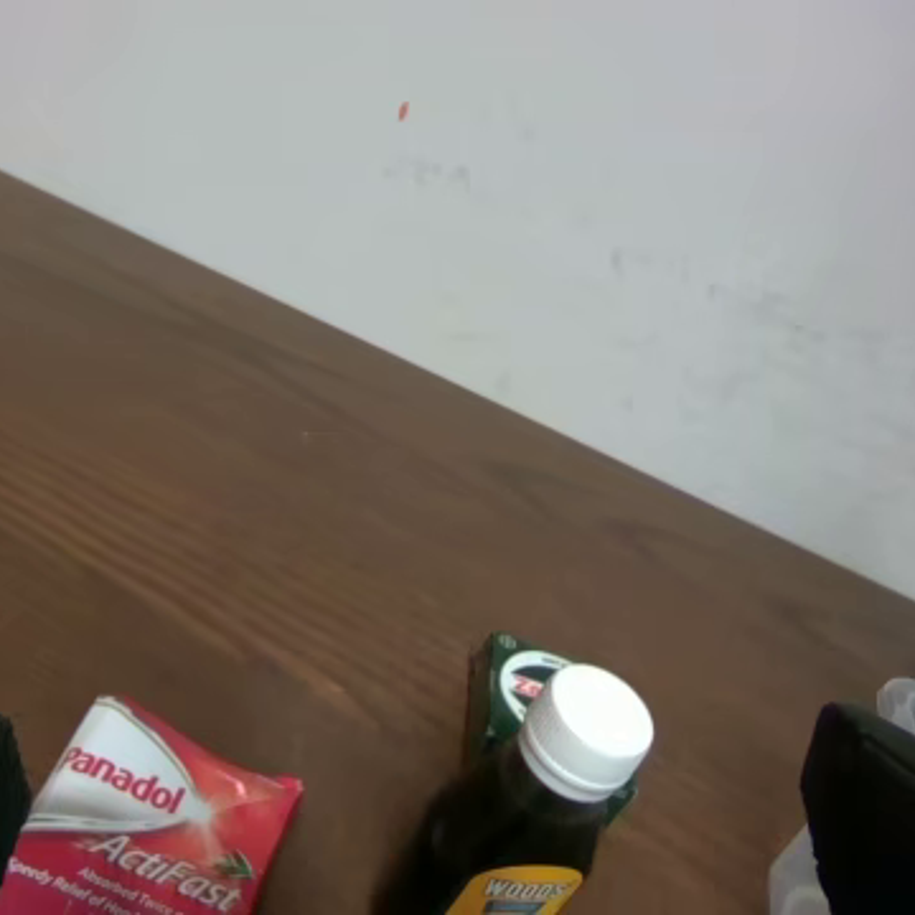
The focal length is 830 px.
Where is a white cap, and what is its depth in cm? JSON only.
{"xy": [588, 728], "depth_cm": 20.4}
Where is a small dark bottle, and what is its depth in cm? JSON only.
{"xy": [499, 855], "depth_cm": 21.7}
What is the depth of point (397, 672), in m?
0.354
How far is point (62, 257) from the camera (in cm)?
57.7
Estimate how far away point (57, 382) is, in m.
0.449
